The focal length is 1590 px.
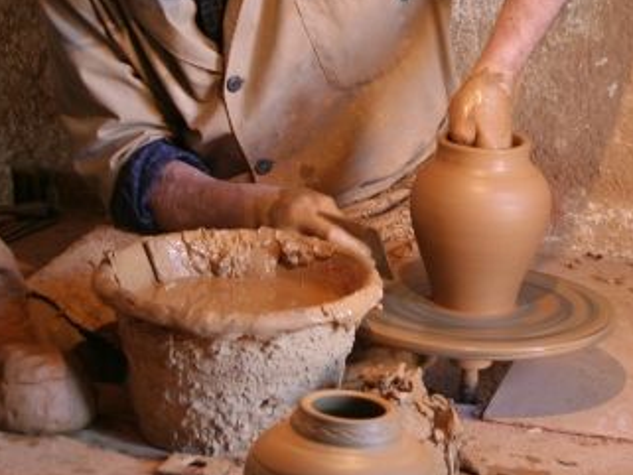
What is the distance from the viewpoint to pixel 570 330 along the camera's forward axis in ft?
8.75

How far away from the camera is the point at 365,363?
2670 millimetres

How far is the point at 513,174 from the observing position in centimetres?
263

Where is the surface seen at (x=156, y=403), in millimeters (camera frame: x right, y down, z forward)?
(-246, 257, 2520)

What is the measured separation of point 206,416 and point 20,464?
0.30m

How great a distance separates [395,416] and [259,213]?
1.06m

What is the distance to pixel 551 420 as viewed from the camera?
2722 mm

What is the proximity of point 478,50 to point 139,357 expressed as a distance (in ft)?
4.52

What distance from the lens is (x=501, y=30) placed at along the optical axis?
290 centimetres

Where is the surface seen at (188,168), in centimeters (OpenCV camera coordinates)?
(-25, -14, 317)

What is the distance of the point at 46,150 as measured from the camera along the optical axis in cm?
398

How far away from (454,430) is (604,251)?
1.30 meters

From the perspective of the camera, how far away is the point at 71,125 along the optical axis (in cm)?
333

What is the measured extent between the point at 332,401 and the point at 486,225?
2.46 feet

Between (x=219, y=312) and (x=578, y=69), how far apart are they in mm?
1463

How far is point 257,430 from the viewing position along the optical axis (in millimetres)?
2484

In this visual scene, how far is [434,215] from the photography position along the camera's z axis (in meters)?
2.65

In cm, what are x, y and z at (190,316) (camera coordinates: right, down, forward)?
(-18, 11, 234)
